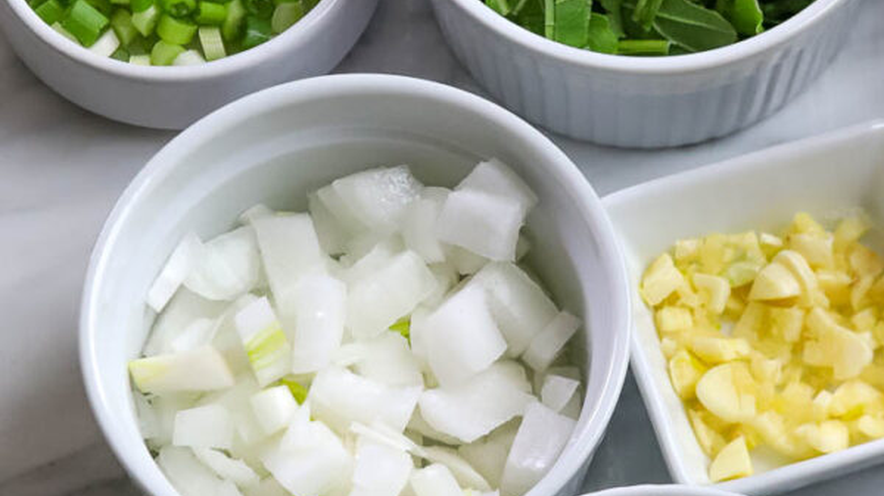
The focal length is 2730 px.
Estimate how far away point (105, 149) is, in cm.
58.9
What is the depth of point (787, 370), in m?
0.55
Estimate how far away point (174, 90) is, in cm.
56.9
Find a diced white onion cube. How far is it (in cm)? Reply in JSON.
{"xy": [478, 402], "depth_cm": 53.8}
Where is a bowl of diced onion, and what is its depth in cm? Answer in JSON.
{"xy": [352, 337], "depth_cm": 54.4}
